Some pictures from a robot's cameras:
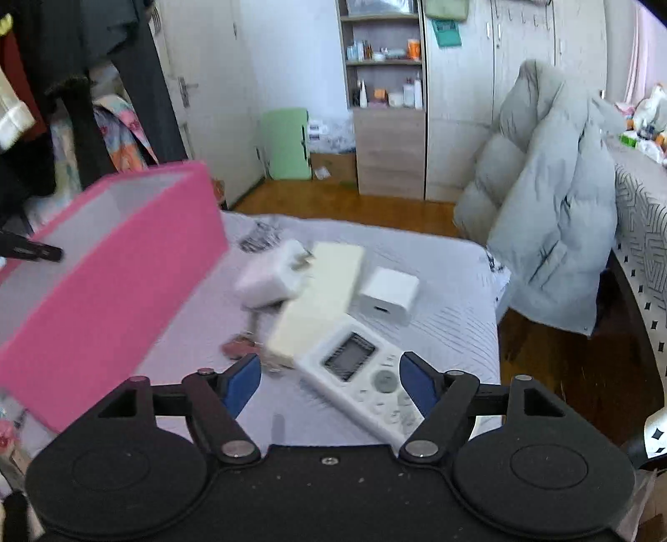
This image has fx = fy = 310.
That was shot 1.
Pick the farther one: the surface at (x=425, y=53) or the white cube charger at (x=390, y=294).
surface at (x=425, y=53)
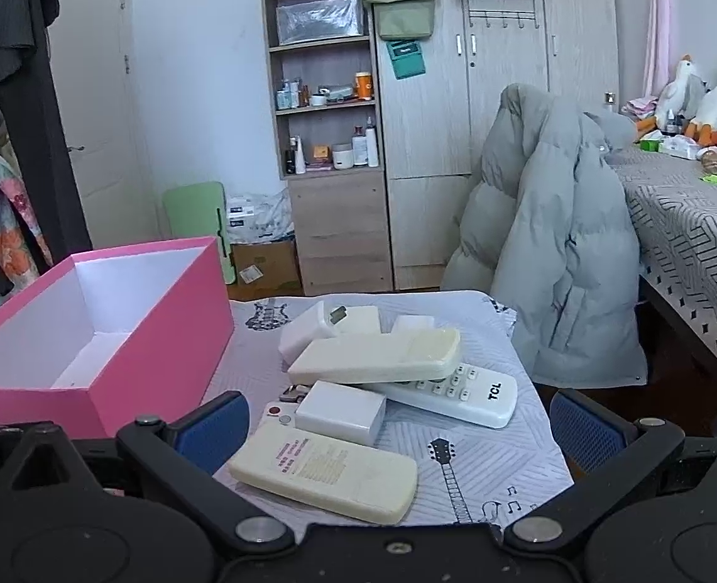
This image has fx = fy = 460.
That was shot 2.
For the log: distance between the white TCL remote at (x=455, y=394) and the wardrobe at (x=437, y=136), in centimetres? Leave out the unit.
187.1
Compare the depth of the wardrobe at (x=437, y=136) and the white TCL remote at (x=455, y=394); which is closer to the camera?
white TCL remote
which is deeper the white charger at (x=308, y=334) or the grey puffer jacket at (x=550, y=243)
grey puffer jacket
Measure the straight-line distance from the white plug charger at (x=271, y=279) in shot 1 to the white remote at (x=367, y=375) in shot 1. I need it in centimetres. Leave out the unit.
11.2
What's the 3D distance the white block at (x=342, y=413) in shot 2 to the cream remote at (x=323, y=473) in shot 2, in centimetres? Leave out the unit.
5.4
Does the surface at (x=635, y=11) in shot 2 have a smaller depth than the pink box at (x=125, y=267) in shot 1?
No.
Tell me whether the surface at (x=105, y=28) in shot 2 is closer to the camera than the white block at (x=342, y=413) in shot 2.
No.
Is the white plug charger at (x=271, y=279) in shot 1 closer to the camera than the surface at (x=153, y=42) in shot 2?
Yes.
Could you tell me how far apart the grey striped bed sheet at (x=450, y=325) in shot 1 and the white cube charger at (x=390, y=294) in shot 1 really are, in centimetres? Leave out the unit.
5.9
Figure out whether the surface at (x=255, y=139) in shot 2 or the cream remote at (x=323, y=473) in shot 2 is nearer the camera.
cream remote at (x=323, y=473) in shot 2
